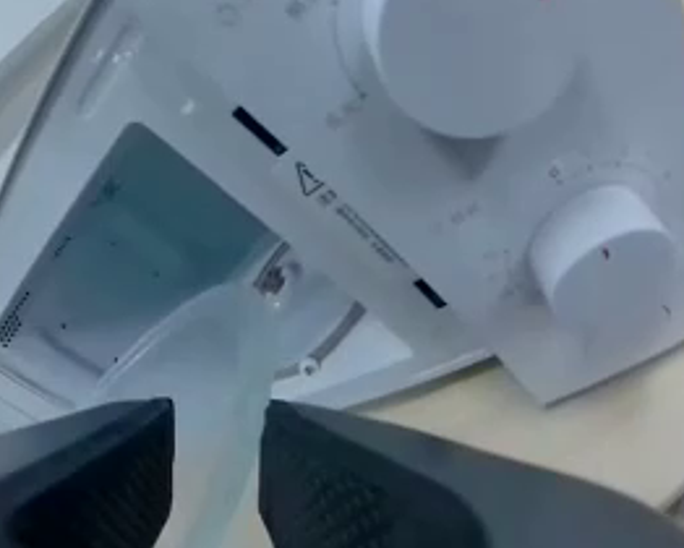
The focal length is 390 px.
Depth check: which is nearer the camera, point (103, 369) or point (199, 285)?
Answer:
point (103, 369)
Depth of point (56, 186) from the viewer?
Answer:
13.3 cm
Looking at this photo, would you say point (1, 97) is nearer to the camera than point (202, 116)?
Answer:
no
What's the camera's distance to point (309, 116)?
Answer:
8.7 cm
